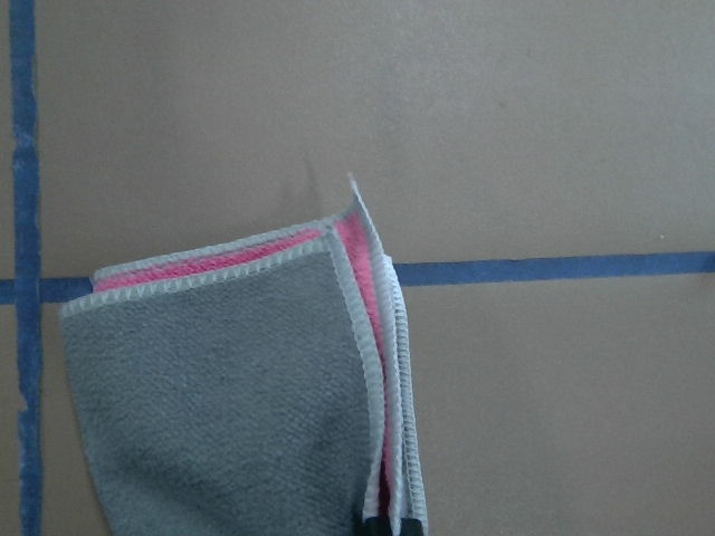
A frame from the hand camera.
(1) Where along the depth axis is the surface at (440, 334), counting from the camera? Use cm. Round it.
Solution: 23 cm
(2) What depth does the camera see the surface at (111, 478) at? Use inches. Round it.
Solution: 8 in
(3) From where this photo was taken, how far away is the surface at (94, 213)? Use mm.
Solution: 216 mm
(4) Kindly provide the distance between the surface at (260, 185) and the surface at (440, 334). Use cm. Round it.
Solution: 10 cm
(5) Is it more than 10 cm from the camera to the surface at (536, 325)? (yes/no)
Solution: Yes
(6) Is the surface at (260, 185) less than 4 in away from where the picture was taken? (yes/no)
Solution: No
